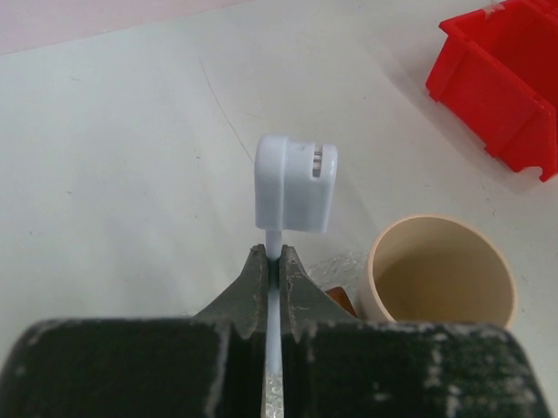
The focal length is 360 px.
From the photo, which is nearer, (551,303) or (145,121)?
(551,303)

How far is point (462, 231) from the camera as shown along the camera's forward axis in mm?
208

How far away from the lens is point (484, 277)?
205mm

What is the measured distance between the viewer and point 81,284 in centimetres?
29.2

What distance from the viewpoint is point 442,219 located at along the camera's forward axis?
0.680 feet

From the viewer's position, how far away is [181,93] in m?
0.409

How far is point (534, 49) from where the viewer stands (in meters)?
0.390

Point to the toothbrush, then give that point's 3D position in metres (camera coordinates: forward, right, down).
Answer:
(294, 182), at (0.093, 0.004, -0.007)

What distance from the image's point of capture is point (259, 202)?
9.9cm

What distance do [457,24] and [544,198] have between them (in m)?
0.195

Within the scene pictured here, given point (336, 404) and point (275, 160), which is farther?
point (275, 160)

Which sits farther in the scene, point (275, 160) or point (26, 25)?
point (26, 25)

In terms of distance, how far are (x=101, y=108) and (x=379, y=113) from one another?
0.309 m

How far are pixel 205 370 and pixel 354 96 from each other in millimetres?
418

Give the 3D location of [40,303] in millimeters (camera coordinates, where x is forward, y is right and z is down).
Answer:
(283, -191, 76)

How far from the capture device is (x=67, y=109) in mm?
391

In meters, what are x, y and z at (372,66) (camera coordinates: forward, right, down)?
(0.442, 0.116, -0.178)

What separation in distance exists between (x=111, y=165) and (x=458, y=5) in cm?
52.4
